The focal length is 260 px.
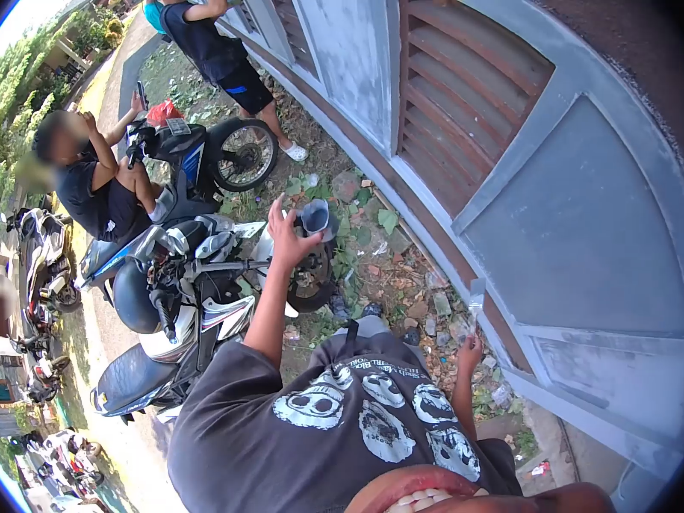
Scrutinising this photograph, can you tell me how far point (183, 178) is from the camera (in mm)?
1353

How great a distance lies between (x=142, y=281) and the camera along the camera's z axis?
0.663 meters

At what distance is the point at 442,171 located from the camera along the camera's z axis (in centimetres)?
81.4

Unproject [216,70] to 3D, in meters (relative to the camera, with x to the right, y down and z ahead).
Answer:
(-0.637, -0.955, 0.979)

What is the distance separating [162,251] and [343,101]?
971 millimetres

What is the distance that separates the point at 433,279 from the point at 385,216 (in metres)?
0.448

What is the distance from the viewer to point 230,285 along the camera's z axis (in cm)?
109.6

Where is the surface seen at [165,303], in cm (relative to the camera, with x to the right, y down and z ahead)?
(-47.9, 13.0, 59.0)

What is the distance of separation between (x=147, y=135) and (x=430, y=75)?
128.0cm

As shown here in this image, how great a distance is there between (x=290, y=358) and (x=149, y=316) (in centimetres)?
105.4

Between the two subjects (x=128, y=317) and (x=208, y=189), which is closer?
(x=128, y=317)

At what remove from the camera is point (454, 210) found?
90.9cm

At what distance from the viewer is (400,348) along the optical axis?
0.594 meters

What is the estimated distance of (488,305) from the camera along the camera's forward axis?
102.8 centimetres

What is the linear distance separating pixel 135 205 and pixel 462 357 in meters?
1.695

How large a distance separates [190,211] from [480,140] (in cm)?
158.4

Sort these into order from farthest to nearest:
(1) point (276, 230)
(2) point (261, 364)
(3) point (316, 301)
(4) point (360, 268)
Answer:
(4) point (360, 268) > (3) point (316, 301) > (1) point (276, 230) > (2) point (261, 364)

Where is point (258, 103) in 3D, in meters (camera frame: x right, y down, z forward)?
(-0.480, -0.889, 1.285)

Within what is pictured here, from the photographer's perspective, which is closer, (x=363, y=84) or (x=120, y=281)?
(x=120, y=281)

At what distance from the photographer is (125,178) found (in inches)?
35.71

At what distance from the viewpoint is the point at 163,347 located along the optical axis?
0.844 meters

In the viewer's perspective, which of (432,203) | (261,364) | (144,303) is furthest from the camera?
(432,203)
